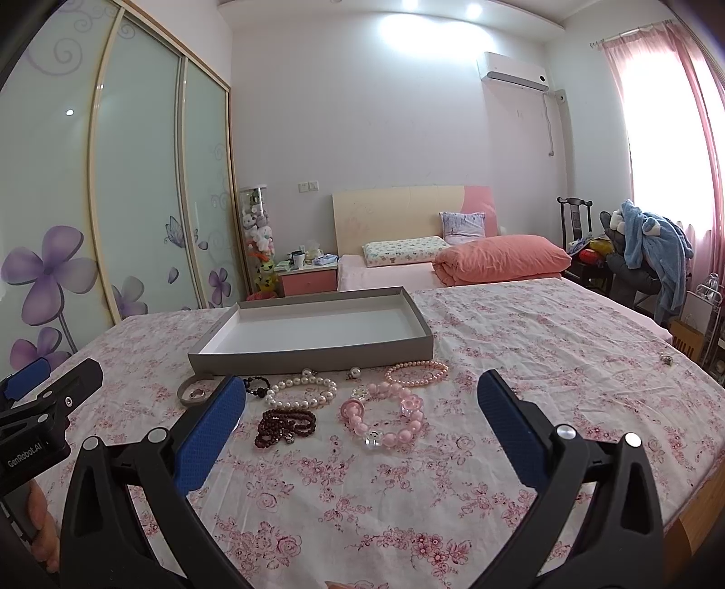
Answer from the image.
pixel (355, 287)-the bare tray near (313, 354) closer to camera:
the bare tray near (313, 354)
distance between the jewelry near (347, 406) and the bare tray near (313, 354):
0.08 meters
pixel (398, 212) distance from pixel (530, 267):
1.36 meters
sensor-to-jewelry near (347, 406) distance:
0.27 meters
distance camera to pixel (492, 175):
2.34 meters
